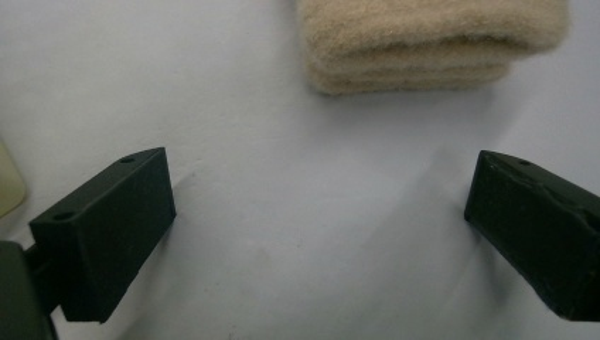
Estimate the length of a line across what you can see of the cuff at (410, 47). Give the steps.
Real span ≈ 7.2 cm
Endpoints: (303, 47), (555, 47)
Span in the image = 555 − 303 = 252 px
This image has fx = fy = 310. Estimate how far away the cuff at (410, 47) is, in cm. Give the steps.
Depth = focal length × real span / span in the image = 310 × 7.2 / 252 = 8.9 cm
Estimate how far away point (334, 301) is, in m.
0.087
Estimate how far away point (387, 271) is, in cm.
9.0
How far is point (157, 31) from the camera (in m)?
0.126
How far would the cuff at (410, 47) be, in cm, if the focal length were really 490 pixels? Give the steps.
Depth = focal length × real span / span in the image = 490 × 7.2 / 252 = 14.0 cm
